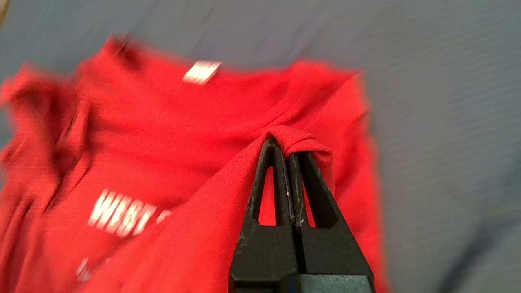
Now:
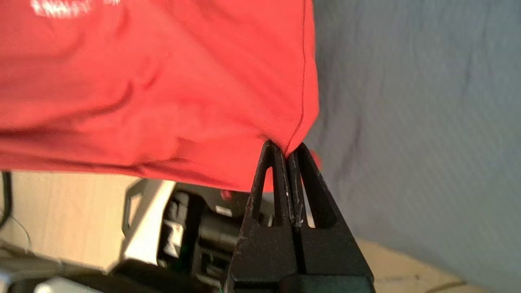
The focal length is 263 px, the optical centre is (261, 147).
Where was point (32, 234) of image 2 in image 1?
out of view
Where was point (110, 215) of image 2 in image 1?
out of view
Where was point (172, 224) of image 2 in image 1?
out of view
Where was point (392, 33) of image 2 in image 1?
out of view
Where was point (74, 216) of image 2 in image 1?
out of view
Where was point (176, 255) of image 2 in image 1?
out of view
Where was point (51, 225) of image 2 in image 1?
out of view
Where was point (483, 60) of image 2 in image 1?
out of view
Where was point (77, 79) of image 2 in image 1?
out of view
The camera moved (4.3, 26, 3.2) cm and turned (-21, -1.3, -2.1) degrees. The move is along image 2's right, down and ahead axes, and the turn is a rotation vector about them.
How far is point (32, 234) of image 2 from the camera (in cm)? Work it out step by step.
In image 1: out of view, so can't triangulate
Estimated depth: about 128.8 cm
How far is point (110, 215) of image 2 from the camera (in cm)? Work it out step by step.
In image 1: out of view, so can't triangulate
Estimated depth: about 111.0 cm
